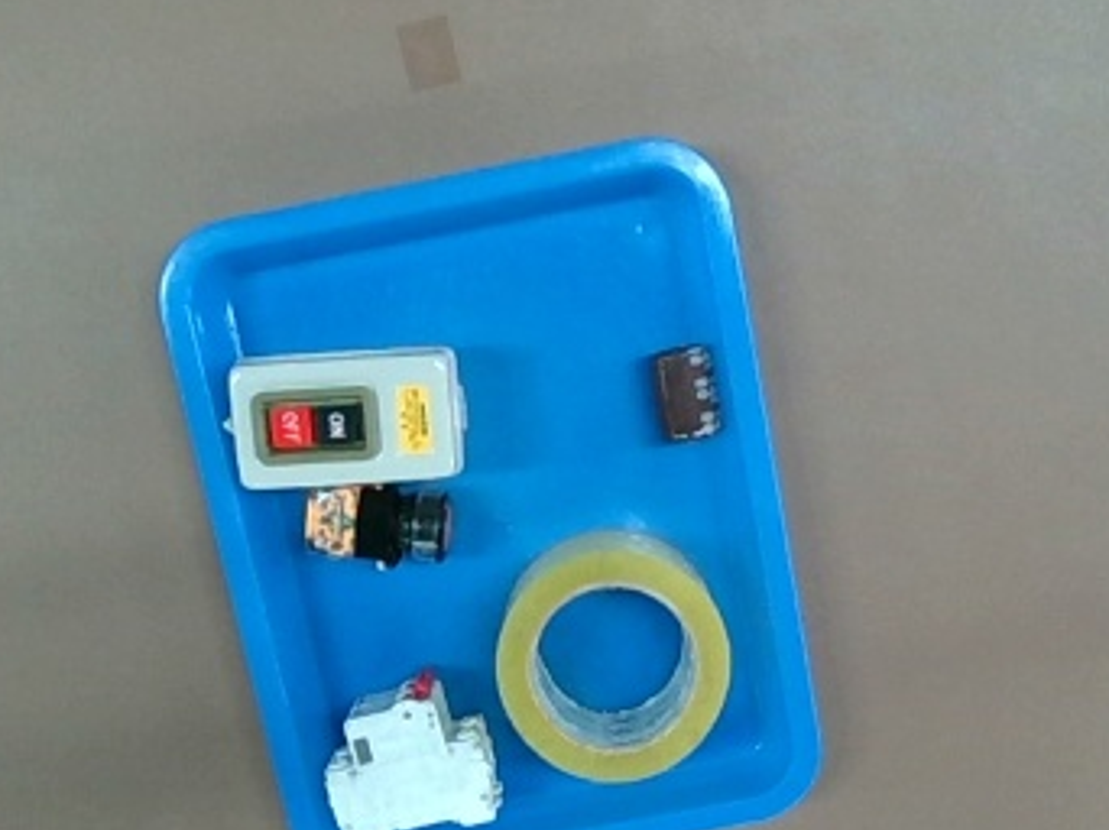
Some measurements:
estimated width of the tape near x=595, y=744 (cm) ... 10.8
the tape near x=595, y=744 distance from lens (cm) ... 60.1
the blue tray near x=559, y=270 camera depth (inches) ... 23.6
